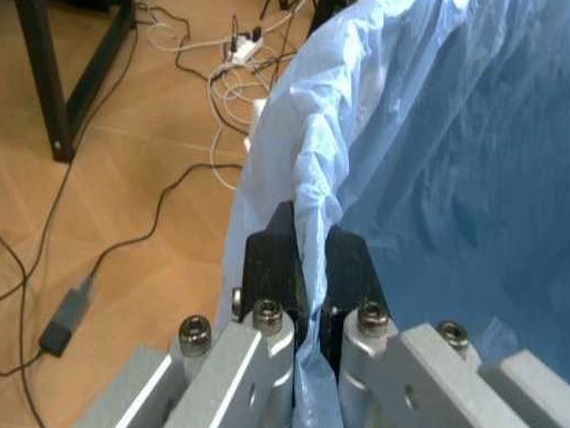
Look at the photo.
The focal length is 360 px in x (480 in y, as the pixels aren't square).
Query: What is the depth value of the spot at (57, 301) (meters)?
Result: 0.891 m
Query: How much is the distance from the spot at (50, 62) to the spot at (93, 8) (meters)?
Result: 0.825 m
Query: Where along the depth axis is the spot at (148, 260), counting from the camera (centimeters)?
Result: 101.0 cm
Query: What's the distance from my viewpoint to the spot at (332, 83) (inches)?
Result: 4.7 in
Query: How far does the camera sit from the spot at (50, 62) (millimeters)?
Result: 952 mm
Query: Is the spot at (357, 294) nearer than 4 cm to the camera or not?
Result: nope
